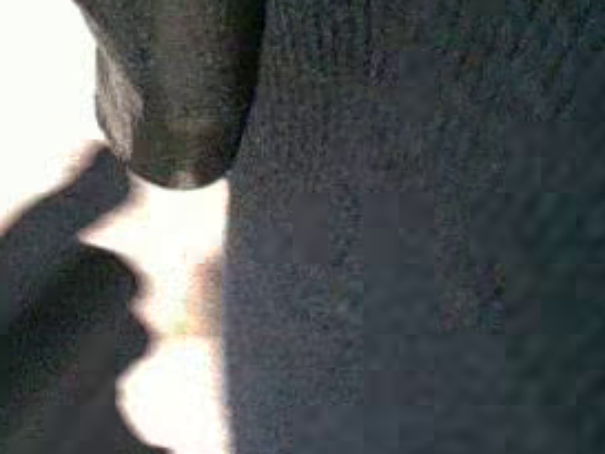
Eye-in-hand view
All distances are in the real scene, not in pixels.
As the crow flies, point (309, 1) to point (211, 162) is 0.02 meters.
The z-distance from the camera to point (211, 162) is 0.08 meters.
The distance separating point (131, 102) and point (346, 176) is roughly 0.02 meters.
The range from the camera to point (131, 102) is 0.07 meters.
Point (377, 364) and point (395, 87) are 0.02 meters apart.
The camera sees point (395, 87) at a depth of 0.06 meters.
